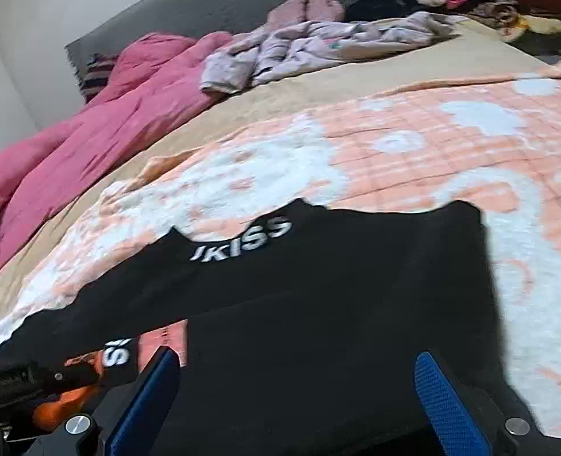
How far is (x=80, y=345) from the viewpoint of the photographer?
27.4 centimetres

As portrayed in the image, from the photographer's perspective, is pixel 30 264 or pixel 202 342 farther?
pixel 30 264

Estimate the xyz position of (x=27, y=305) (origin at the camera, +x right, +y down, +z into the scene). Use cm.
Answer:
(-35.4, 9.7, 38.9)

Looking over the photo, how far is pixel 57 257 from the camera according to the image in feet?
1.65

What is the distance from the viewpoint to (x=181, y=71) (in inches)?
41.78

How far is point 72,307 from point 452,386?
1.236ft

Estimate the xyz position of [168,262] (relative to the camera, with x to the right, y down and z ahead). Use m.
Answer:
(-0.105, 0.031, 0.318)

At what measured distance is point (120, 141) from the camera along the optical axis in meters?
0.83

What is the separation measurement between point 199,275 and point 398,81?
1.697 ft

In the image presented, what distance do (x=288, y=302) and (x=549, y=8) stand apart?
1.70 metres

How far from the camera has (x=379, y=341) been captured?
178 mm

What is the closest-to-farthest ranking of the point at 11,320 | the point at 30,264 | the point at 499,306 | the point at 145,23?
the point at 499,306
the point at 11,320
the point at 30,264
the point at 145,23

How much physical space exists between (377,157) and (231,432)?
0.31 m

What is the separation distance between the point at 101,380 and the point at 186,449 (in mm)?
107

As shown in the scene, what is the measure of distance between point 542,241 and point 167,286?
30.5cm

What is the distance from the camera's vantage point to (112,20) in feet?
5.81

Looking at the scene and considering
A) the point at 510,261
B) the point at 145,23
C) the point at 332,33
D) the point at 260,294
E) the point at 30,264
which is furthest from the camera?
the point at 145,23

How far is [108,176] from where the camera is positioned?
78.5 centimetres

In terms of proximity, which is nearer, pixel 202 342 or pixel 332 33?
pixel 202 342

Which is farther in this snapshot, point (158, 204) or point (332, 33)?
point (332, 33)

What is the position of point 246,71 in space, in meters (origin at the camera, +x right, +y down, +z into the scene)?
(-0.097, -0.440, 0.918)

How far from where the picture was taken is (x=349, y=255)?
0.25 m

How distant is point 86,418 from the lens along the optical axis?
6.6 cm
